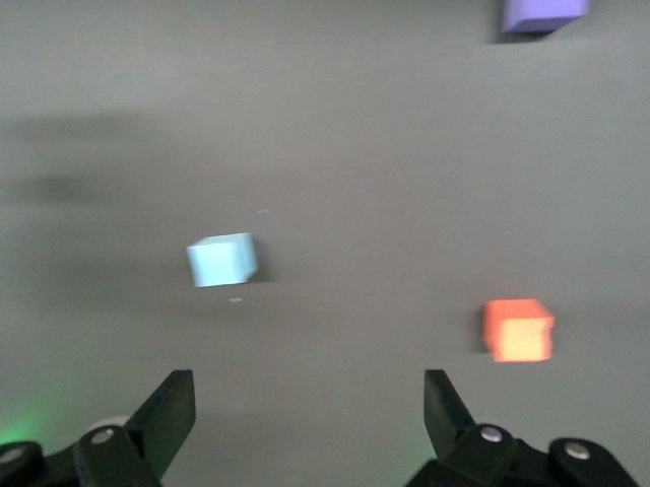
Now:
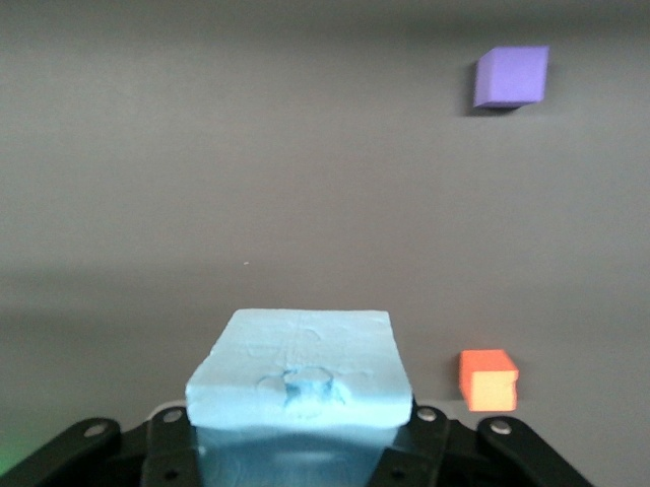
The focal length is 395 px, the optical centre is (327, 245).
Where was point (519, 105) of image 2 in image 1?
[556, 25]
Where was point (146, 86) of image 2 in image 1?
[155, 22]
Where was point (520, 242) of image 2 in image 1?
[553, 183]
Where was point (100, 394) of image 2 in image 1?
[118, 347]
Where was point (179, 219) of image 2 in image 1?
[192, 165]
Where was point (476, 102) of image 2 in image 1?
[508, 24]
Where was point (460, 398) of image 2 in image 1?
[485, 350]
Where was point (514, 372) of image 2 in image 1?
[549, 320]
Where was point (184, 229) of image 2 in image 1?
[197, 175]
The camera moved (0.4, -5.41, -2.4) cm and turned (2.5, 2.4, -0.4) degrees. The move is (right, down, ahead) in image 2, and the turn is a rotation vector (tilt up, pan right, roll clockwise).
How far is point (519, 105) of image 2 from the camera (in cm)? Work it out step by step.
Same point in image 1: (556, 25)
Lens distortion: small
Corrected for the turn = (556, 25) rotated by (-2.5, -2.4, 0.4) degrees = (531, 53)
Shift in y = 53 − 105 = -52 px
Pixels from centre = 53 − 245 = -192 px
Depth = (focal length × move down − pixels from centre × move ahead) ÷ shift = (395 × (-5.41) − (-192) × (-2.4)) ÷ (-52) = (-2136.95 − 460.8) ÷ (-52) = -2597.75 ÷ (-52) = 50.0 cm
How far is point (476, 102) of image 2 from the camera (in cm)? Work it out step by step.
Same point in image 1: (508, 24)
Lens distortion: small
Corrected for the turn = (508, 24) rotated by (-2.5, -2.4, 0.4) degrees = (486, 51)
Shift in y = 51 − 102 = -51 px
Pixels from centre = 51 − 245 = -194 px
Depth = (focal length × move down − pixels from centre × move ahead) ÷ shift = (395 × (-5.41) − (-194) × (-2.4)) ÷ (-51) = (-2136.95 − 465.6) ÷ (-51) = -2602.55 ÷ (-51) = 51.0 cm
